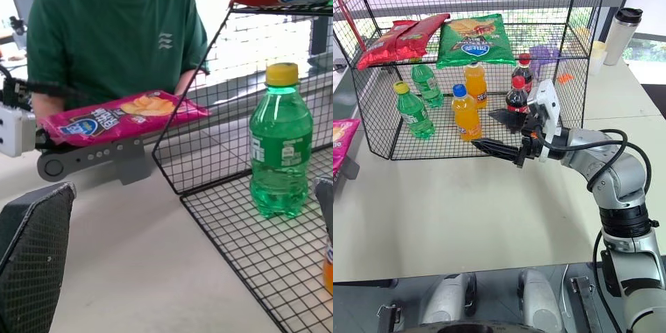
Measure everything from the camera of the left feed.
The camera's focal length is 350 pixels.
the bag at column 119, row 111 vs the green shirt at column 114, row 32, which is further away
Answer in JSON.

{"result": "green shirt"}

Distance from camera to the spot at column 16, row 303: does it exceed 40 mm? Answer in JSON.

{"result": true}

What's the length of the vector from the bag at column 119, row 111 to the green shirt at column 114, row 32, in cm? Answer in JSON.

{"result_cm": 41.0}

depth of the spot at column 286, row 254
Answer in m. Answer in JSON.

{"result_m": 0.333}

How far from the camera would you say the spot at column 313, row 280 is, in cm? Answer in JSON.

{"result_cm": 30.0}

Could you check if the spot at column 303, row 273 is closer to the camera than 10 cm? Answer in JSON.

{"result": false}

